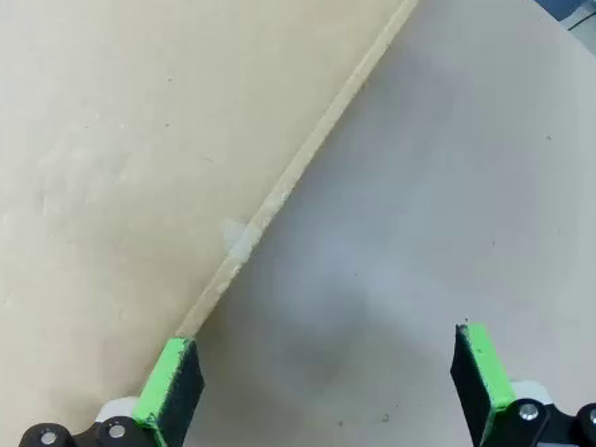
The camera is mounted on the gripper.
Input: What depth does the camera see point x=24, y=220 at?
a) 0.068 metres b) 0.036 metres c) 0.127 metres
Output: c
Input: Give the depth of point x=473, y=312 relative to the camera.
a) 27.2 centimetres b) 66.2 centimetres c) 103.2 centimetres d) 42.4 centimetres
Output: a
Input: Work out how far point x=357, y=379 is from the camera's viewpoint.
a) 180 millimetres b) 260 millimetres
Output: b
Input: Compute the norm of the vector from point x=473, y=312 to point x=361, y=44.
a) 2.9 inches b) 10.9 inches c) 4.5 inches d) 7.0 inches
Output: d
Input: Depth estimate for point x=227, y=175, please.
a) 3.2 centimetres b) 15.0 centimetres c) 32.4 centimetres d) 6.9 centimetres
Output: b
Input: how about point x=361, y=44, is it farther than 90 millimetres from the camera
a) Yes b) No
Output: a
